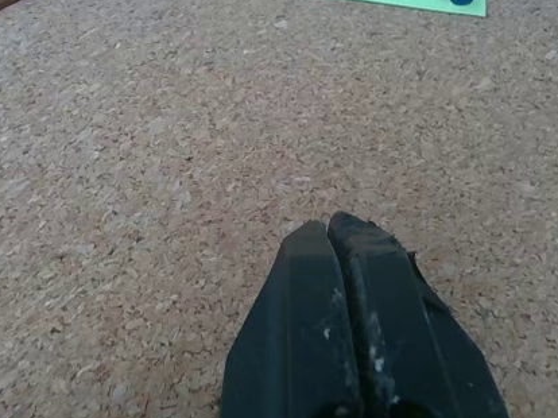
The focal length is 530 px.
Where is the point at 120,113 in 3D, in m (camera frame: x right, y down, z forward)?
(-0.046, -0.028, 0.154)

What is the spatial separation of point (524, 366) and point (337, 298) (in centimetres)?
5.6

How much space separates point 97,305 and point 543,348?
9.3 cm

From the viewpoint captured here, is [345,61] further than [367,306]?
Yes

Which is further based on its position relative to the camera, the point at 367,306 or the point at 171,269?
the point at 171,269

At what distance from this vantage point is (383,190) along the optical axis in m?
0.134

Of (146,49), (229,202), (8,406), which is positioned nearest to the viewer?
(8,406)

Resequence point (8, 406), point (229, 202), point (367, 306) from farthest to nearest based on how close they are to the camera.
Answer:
point (229, 202) > point (8, 406) > point (367, 306)

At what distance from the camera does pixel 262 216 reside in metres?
0.130

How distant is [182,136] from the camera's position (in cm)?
14.8

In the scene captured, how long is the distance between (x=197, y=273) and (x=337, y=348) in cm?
6.1

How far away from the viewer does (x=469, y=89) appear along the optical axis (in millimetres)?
158

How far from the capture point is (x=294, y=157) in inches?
5.58

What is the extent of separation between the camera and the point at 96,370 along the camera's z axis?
0.106 m

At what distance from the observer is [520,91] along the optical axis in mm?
157

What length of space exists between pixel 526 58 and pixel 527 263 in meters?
0.080

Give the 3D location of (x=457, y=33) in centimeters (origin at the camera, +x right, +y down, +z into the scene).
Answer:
(6.0, -6.0, 17.6)

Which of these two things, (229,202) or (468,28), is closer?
(229,202)

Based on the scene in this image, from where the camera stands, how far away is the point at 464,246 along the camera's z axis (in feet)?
0.403

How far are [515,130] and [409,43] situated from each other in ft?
0.159

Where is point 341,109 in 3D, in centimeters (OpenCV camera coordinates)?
(1.8, -2.9, 15.3)

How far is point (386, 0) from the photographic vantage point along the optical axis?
7.51 inches
